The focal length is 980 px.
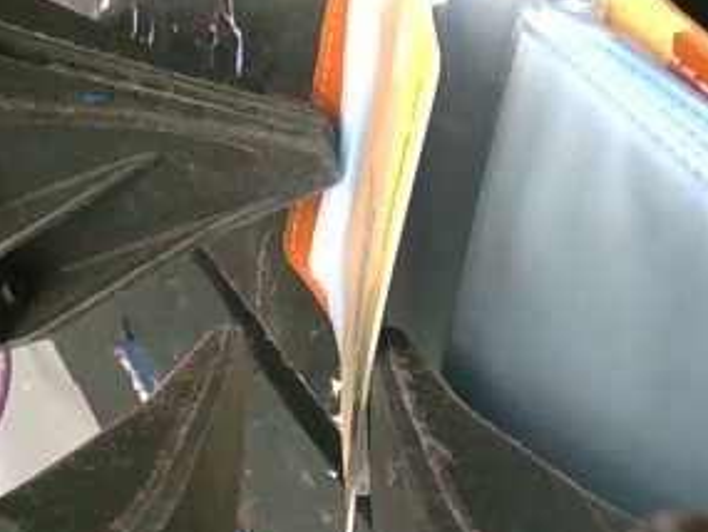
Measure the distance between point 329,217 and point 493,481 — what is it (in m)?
0.117

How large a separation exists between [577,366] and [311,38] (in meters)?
0.108

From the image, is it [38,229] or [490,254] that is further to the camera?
[38,229]

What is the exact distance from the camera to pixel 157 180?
0.190m

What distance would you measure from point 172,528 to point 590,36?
80 millimetres

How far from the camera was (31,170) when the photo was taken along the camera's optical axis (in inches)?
7.23

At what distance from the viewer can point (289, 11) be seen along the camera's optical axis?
0.701 feet

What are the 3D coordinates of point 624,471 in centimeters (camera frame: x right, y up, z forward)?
(3.3, -2.5, 12.3)

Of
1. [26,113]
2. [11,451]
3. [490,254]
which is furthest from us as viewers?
[11,451]

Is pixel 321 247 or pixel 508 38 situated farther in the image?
pixel 321 247

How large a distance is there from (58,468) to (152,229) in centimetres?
11.3

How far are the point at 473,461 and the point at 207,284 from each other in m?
0.203

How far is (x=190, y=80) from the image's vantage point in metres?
0.186

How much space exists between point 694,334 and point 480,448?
0.030 metres

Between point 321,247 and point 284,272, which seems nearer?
point 321,247

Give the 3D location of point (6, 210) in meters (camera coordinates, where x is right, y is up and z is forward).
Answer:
(-0.068, 0.011, 0.188)

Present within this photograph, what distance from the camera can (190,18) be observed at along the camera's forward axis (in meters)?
0.255

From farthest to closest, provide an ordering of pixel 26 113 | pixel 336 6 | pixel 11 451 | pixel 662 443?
pixel 11 451, pixel 336 6, pixel 26 113, pixel 662 443

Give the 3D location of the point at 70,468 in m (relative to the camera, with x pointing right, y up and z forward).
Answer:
(-0.026, -0.019, 0.090)

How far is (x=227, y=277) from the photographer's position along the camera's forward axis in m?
0.270

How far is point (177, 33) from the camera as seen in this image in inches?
10.32

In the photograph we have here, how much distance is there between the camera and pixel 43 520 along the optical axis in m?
0.075

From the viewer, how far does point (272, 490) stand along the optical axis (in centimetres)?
28.0
